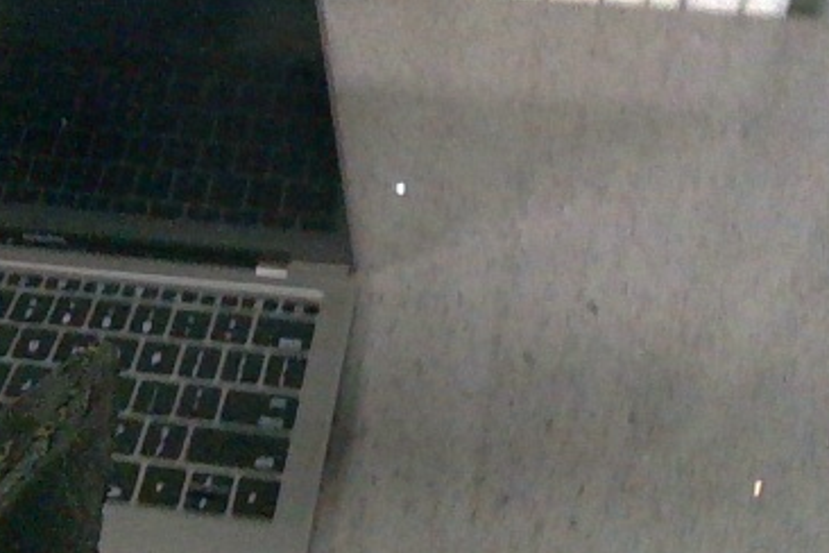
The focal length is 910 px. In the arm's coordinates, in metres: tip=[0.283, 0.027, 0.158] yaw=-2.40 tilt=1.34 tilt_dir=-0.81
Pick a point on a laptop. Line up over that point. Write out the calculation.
Laptop: at (16, 202)
Where the gripper would land: below the image
Gap right in the image ≈ -0.194 m
Gap up in the image ≈ 0.231 m
Image right, in the arm's axes = (cos(yaw), sin(yaw)) = (cos(-2.40), sin(-2.40)) = (-0.737, -0.675)
Image up, in the arm's axes = (-sin(yaw), cos(yaw)) = (0.675, -0.737)
Move = gap right × image right + gap up × image up = -0.194 × (-0.737, -0.675) + 0.231 × (0.675, -0.737) = (0.299, -0.039) m
New position = tip + move = (0.283, 0.027) + (0.299, -0.039) = (0.582, -0.012) m
Length of the move = √(0.299² + (-0.039)²) = 0.302 m
Lined up already (within 0.02 m)? 0.302 ≥ 0.02, so no
